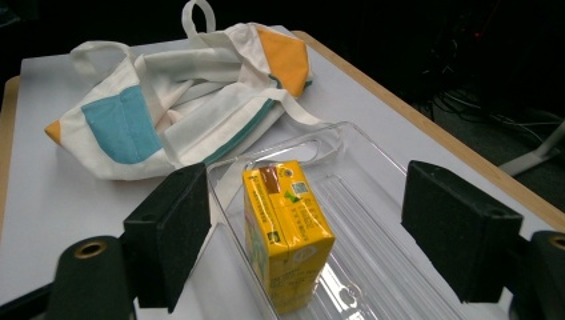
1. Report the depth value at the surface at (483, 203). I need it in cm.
7.0 centimeters
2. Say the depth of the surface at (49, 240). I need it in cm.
27.1 centimeters
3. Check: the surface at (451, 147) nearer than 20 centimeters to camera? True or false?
False
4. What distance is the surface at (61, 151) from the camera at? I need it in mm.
351 millimeters
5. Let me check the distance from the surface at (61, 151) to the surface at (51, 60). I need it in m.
0.248 meters
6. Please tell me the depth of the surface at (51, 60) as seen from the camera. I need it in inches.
19.4 inches
